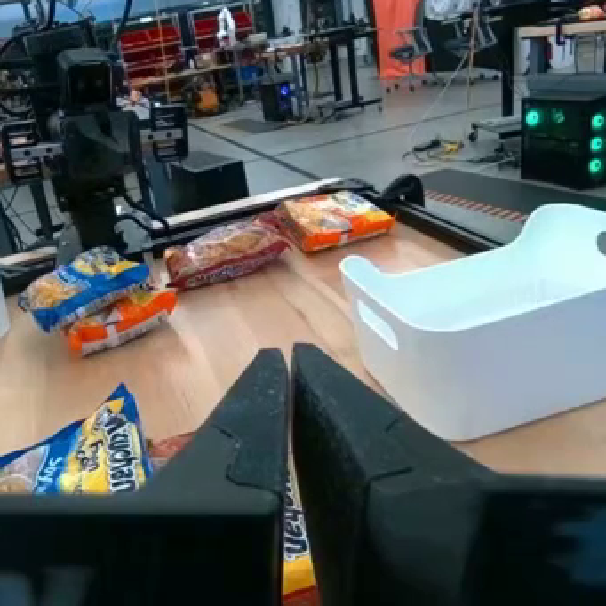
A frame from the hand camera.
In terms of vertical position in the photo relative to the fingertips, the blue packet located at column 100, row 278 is further up.
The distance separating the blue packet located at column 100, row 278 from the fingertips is 17.7 in.
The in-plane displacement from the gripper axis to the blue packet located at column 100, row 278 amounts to 4.9 in to the left and 5.0 in down.
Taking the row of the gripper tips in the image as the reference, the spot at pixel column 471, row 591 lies below it.
